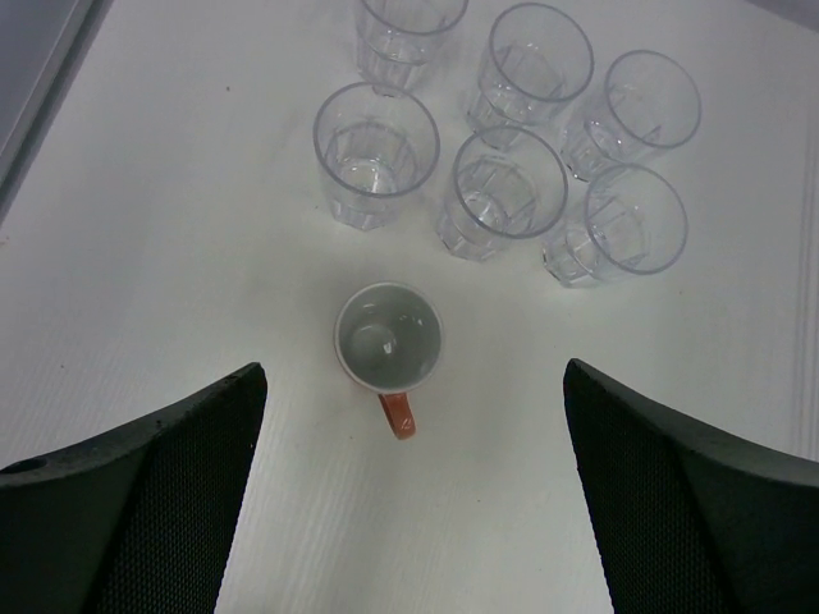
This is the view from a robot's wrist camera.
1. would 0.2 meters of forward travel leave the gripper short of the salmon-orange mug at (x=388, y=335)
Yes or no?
no
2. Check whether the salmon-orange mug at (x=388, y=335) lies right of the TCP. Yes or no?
no
